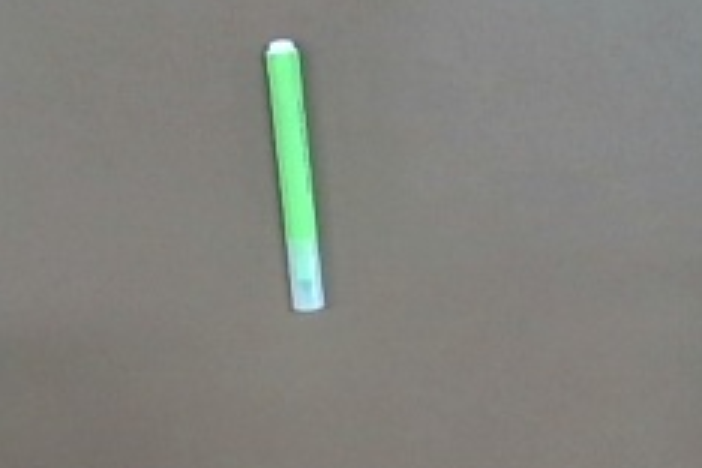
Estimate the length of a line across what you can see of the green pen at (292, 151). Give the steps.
Actual size ≈ 13.4 cm
Opposite edges: (281, 40), (309, 311)
Size in the image = √((309 - 281)² + (311 - 40)²) = 272 px
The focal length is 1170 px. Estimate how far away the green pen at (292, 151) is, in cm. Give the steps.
Distance = focal length × actual size / size in the image = 1170 × 13.4 / 272 = 57.6 cm
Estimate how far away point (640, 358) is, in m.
0.589
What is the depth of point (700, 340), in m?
0.588
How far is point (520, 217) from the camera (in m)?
0.578
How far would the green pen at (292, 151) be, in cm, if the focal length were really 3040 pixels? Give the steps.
Distance = focal length × actual size / size in the image = 3040 × 13.4 / 272 = 149.8 cm
